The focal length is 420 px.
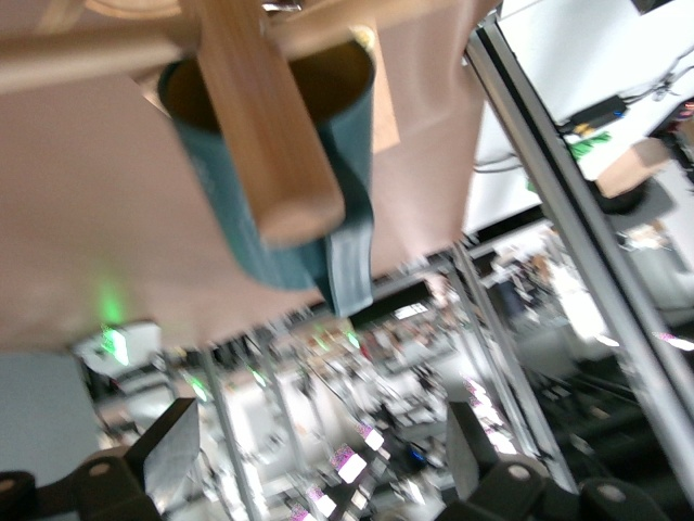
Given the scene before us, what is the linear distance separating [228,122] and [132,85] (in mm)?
375

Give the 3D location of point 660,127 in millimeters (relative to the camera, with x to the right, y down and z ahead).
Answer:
(948, -420, 1272)

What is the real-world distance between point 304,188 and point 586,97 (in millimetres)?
981

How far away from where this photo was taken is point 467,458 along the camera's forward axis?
4.78 inches

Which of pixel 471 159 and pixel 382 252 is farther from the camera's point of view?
pixel 382 252

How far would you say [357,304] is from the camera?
0.18 m

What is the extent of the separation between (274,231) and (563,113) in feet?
3.26

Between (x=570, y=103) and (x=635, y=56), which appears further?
(x=570, y=103)

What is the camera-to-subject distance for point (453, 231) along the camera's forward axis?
1.52 meters

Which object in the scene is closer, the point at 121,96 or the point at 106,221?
the point at 121,96

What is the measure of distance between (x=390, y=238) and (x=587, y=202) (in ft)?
2.78

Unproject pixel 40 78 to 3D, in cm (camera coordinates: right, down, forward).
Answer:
(-7.1, -4.3, 9.5)

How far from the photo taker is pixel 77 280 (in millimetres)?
762

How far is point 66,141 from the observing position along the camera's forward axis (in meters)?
0.45

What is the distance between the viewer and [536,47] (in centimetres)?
63.1

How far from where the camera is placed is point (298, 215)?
0.344ft

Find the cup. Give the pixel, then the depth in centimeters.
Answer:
(230,217), 15.4 centimeters

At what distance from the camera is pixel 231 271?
103.5cm
